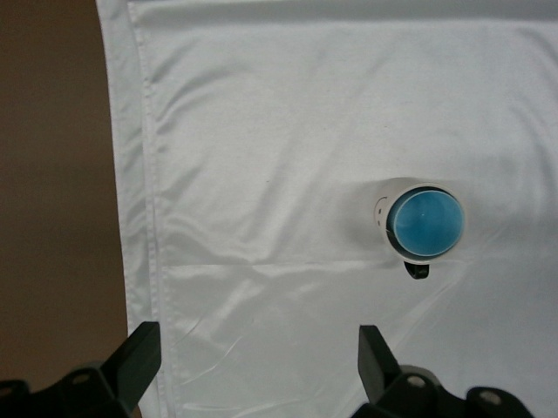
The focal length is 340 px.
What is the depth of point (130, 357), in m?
0.121
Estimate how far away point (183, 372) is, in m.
0.536
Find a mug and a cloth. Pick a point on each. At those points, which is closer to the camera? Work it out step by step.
Mug: pixel (419, 215), depth ≈ 37.2 cm
Cloth: pixel (264, 115), depth ≈ 44.4 cm
Compare the depths: 37.2 < 44.4
Answer: mug
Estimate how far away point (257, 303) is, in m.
0.503
